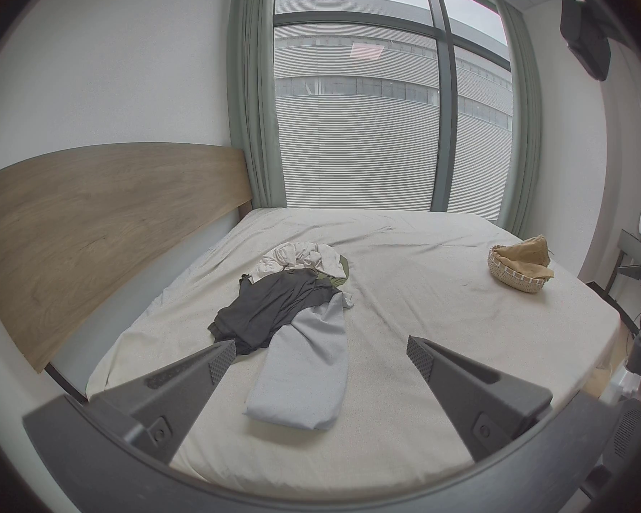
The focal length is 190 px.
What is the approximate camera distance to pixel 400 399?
0.884 ft

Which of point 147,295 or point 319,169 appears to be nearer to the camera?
point 147,295

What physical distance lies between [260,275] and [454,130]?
67.80 inches

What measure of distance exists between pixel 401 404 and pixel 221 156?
1.281 metres

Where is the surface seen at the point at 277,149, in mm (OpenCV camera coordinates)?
(-311, -770, 1202)

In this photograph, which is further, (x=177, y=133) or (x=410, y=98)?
(x=410, y=98)

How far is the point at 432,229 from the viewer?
999 millimetres

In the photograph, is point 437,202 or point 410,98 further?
point 437,202

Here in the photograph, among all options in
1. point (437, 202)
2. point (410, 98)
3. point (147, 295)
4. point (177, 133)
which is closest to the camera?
point (147, 295)

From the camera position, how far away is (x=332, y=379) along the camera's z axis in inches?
11.85

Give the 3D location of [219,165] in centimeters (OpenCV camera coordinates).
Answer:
(-56.7, -50.8, 88.8)

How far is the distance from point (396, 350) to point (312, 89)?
1.664m

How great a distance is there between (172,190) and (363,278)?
2.558 feet

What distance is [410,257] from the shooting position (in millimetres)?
712

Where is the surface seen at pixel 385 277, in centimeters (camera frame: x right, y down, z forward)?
(21.8, 7.0, 60.7)

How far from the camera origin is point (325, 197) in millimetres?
1479

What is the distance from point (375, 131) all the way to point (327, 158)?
444 millimetres

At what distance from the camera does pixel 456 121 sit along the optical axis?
41.64 inches

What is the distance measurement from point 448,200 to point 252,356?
176.0 centimetres

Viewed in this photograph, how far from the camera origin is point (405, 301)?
0.501m

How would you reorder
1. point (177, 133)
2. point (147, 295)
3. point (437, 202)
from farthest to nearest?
point (437, 202) > point (177, 133) > point (147, 295)

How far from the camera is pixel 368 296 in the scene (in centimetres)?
51.9

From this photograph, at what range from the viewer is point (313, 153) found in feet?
4.386
